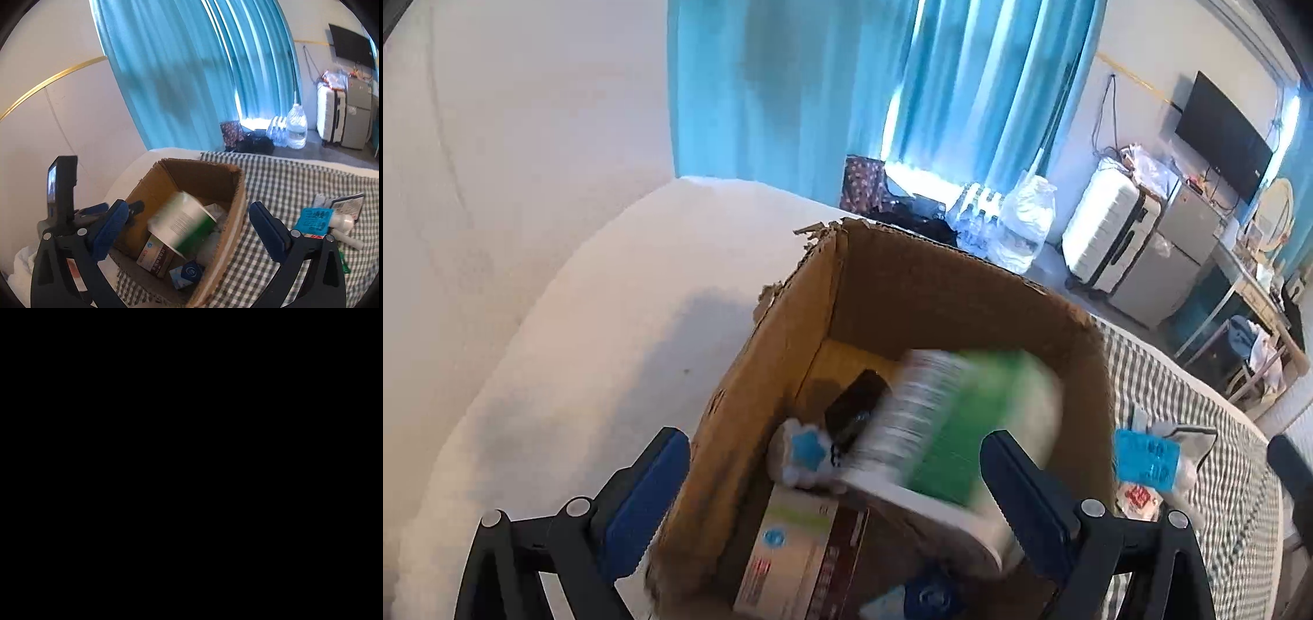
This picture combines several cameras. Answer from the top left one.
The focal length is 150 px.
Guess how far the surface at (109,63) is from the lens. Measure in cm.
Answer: Around 51.8cm.
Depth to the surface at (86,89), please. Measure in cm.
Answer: Around 46.4cm.
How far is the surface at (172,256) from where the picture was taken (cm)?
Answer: Around 28.3cm.
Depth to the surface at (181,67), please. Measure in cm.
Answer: Around 95.9cm.
